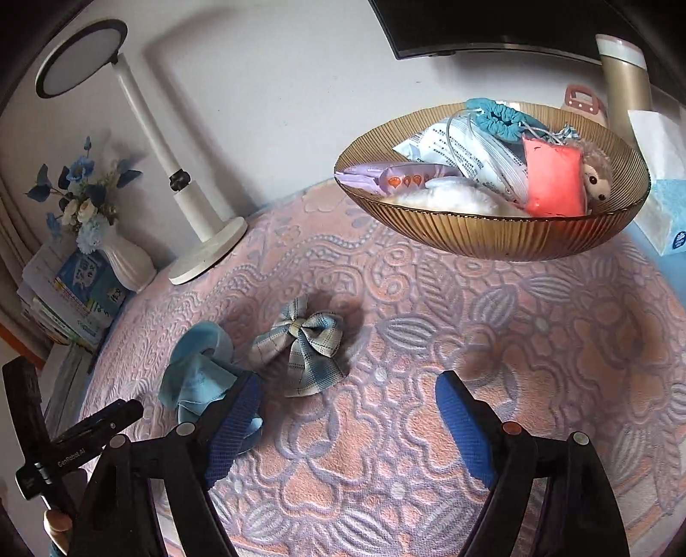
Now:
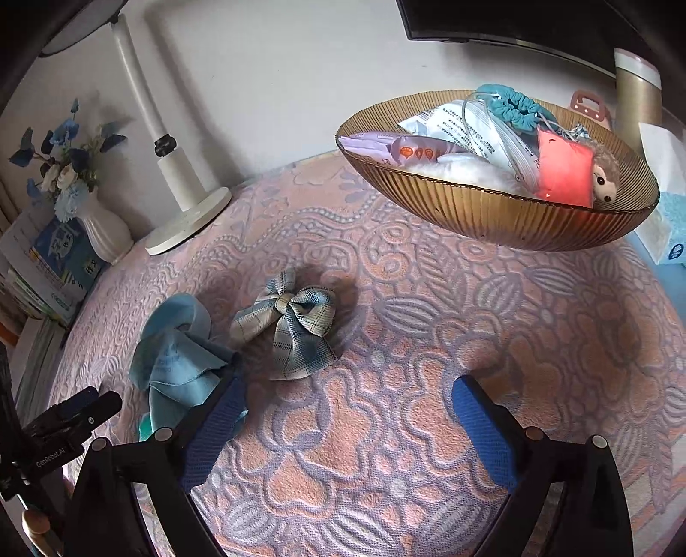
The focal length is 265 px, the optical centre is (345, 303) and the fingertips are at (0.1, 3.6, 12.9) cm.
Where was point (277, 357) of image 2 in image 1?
[291, 376]
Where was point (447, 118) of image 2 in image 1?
[438, 138]
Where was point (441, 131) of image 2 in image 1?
[433, 152]
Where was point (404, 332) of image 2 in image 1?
[405, 349]
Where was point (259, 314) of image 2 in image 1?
[275, 338]
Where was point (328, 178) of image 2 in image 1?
[336, 204]
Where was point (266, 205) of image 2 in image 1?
[279, 233]
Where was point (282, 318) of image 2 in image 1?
[295, 341]
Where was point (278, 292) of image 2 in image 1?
[291, 318]
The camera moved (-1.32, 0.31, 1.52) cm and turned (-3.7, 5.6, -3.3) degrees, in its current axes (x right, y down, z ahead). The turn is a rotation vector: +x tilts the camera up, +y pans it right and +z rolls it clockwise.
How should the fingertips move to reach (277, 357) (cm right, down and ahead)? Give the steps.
In image 1: (291, 376)
Lens distortion: small
Corrected for the turn = (291, 376) rotated by (3.7, -5.6, 3.3) degrees = (261, 356)
Disparity in x = 261 - 277 = -16 px
Pixels from centre = 261 - 345 = -84 px
Depth = (focal length * move right - pixels from centre * move ahead) / disparity = (265 * (-1.32) - (-84) * 1.52) / (-16) = (-349.8 - (-127.68)) / (-16) = -222.12 / (-16) = 13.9 cm
Right of the camera = (x - centre x) * depth / focal length = (277 - 345) * 13.9 / 265 = -3.6 cm
Down from the camera = (y - centre y) * depth / focal length = (357 - 303) * 13.9 / 265 = 2.8 cm
Offset = (right, down, depth) - fingertips = (-3.6, 2.8, 13.9) - (0.1, 3.6, 12.9) = (-3.7, -0.8, 1.0) cm
Would the fingertips close on that exact spot? maybe
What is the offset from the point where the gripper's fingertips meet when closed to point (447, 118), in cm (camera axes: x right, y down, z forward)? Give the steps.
In image 1: (438, 138)
Lens distortion: too large to triangulate
Depth ~ 14.7 cm
Right of the camera ~ 7.4 cm
Down from the camera ~ -13.4 cm
Offset = (right, down, depth) - fingertips = (7.4, -13.4, 14.7) - (0.1, 3.6, 12.9) = (7.3, -17.0, 1.8) cm
Would the fingertips close on that exact spot? no
